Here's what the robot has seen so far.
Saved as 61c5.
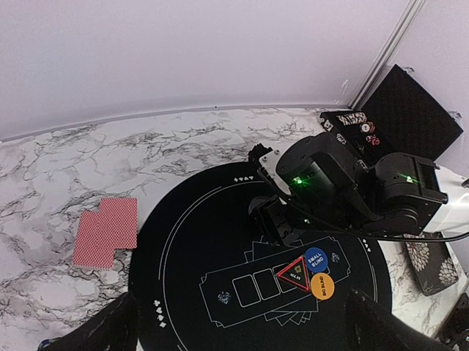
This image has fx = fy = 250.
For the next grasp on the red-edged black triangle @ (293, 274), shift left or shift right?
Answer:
right
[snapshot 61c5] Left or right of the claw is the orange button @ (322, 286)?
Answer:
right
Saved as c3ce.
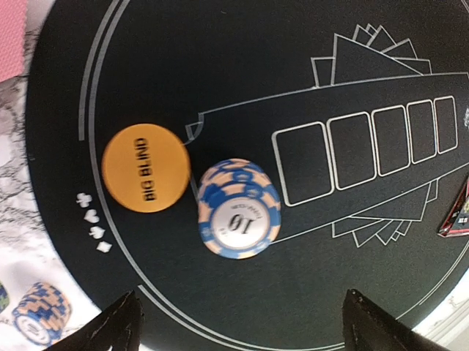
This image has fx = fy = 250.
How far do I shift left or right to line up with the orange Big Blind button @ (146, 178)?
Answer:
left 51mm
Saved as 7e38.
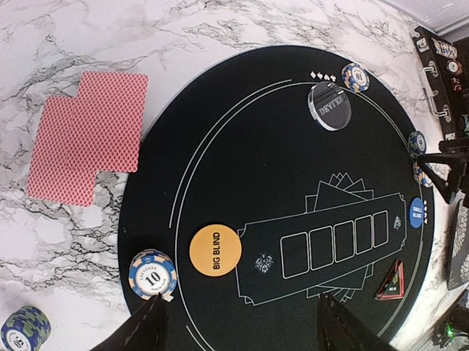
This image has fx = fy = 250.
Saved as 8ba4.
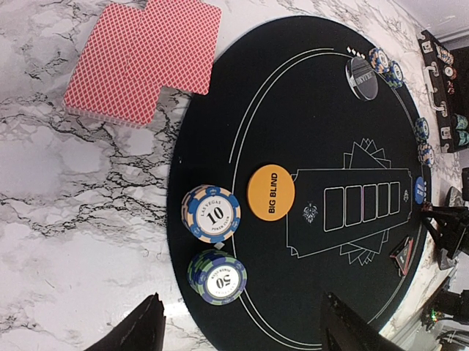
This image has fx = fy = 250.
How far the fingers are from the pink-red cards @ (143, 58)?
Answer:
166mm
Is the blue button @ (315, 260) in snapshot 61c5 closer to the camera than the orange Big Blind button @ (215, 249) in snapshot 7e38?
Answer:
no
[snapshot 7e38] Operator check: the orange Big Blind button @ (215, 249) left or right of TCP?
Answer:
left
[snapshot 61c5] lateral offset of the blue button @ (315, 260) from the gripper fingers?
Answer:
right 133mm
